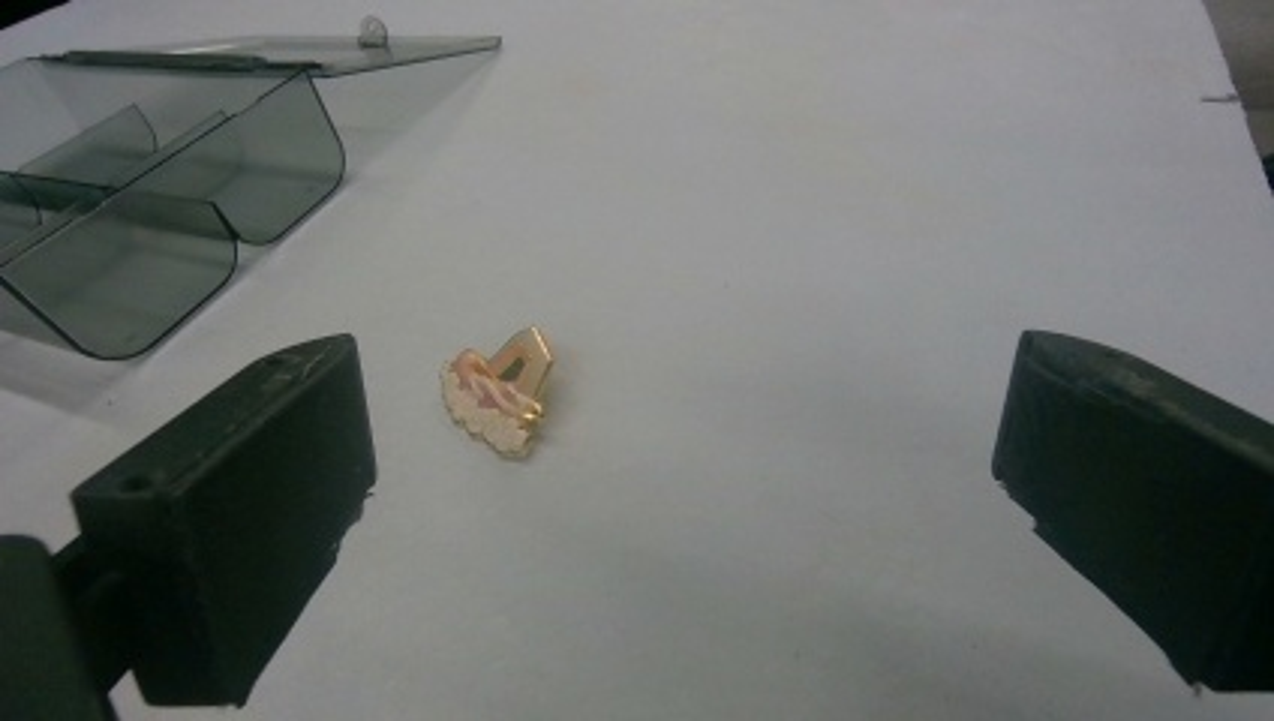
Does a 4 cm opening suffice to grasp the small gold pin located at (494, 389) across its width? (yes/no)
yes
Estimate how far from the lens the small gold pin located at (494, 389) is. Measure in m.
0.167
